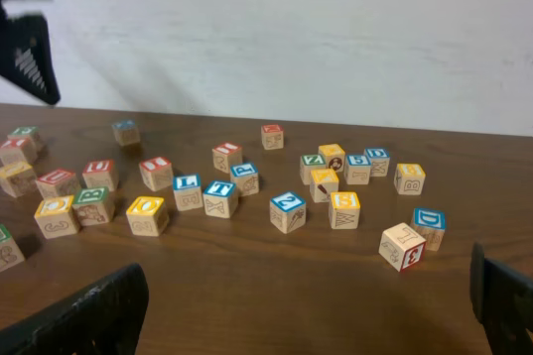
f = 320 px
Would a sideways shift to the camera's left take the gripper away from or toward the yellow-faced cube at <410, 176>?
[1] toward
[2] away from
[2]
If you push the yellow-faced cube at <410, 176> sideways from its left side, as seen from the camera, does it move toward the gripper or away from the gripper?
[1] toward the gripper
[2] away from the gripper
[2]
